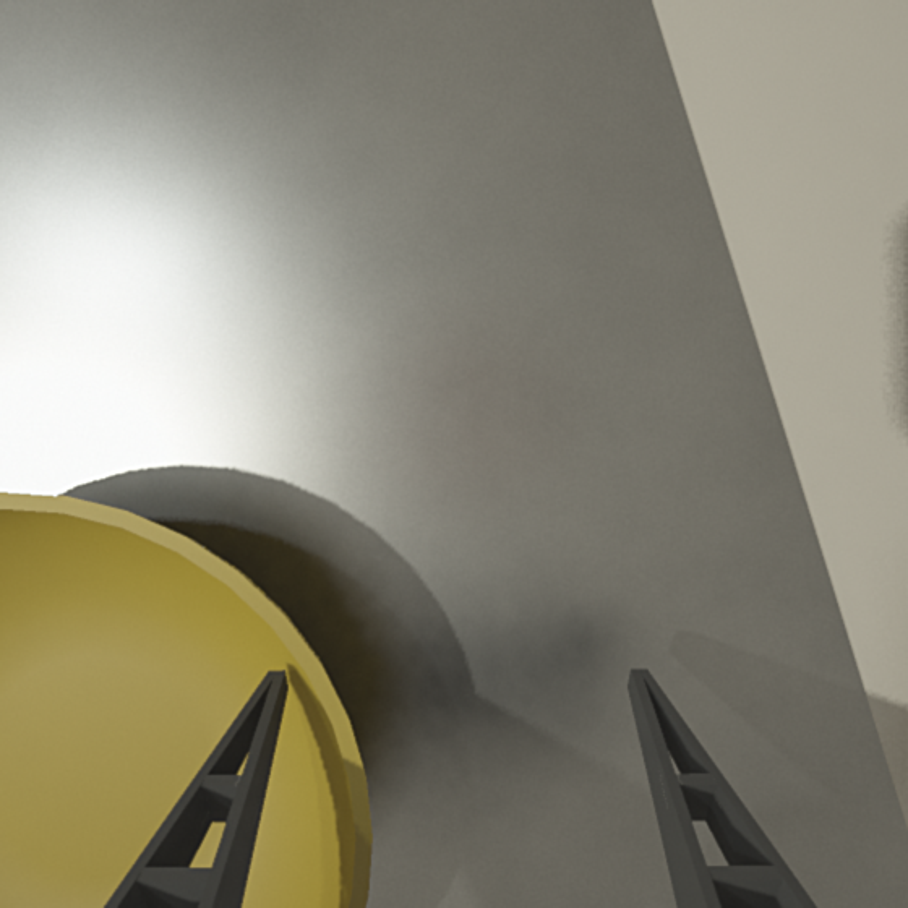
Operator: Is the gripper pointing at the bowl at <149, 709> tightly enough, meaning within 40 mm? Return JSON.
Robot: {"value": false}
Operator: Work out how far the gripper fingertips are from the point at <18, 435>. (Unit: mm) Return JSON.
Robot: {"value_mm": 106}
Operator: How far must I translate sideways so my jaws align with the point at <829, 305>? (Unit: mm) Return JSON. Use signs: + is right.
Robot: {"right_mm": 79}
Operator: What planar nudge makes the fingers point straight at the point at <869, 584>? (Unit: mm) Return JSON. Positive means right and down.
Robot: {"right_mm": 90, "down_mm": -2}
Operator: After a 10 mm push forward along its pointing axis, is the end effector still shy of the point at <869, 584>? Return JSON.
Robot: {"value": true}
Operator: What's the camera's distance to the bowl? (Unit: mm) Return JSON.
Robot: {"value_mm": 148}
